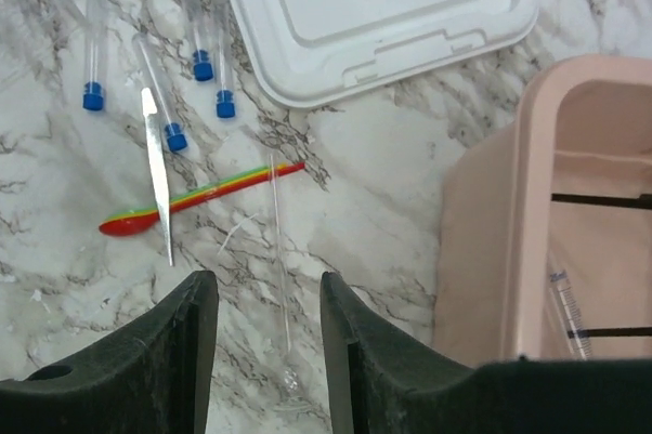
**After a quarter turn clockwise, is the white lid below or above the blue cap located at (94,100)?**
below

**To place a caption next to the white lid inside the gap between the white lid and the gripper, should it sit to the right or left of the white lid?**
left

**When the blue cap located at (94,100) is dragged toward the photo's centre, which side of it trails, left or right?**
left

